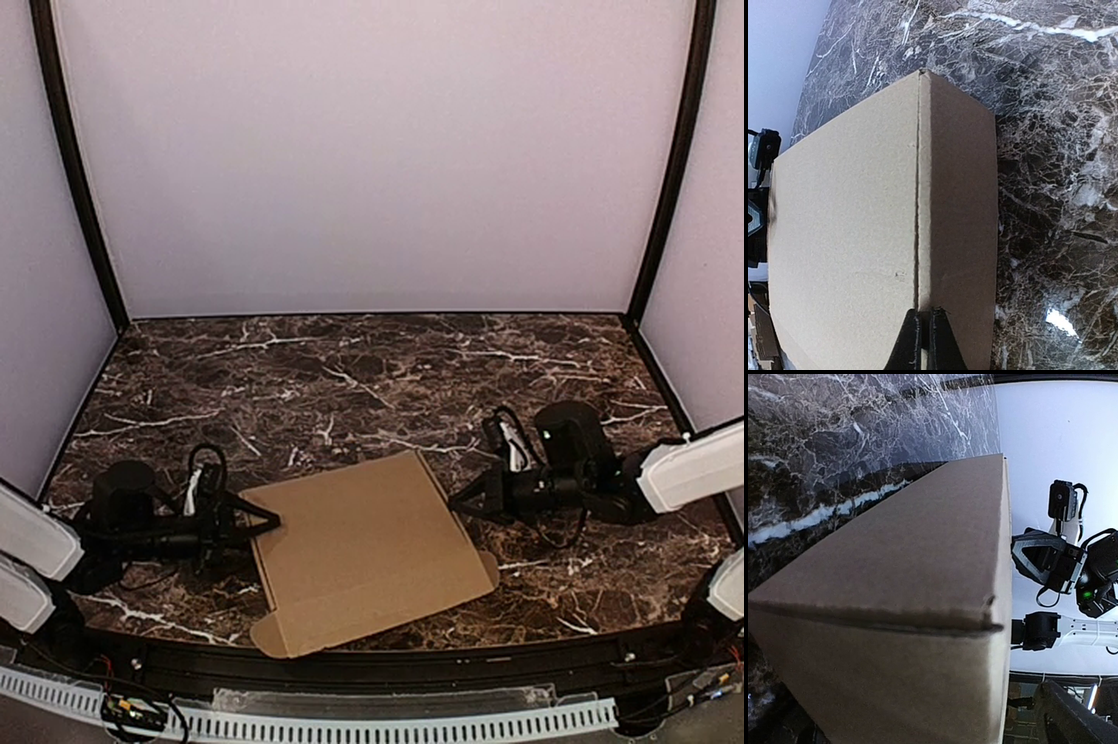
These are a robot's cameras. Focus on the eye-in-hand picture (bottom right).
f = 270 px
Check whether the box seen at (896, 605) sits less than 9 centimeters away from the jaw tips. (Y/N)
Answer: Y.
